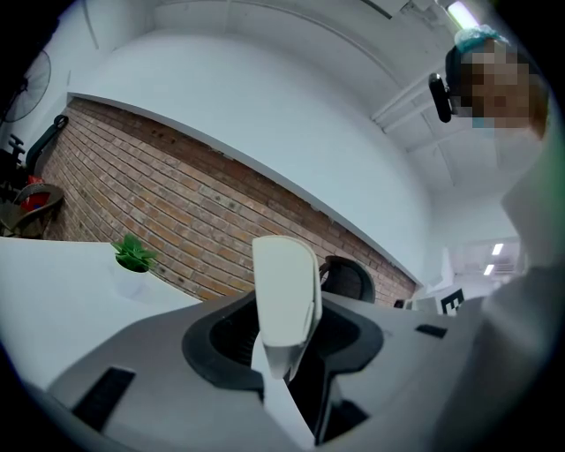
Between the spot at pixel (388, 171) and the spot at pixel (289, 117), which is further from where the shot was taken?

the spot at pixel (388, 171)

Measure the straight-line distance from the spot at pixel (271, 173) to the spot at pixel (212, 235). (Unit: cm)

approximately 45 cm

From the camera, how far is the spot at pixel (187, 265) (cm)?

approximately 58 cm

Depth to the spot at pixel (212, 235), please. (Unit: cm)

approximately 64 cm

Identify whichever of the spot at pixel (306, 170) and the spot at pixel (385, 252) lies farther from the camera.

the spot at pixel (385, 252)

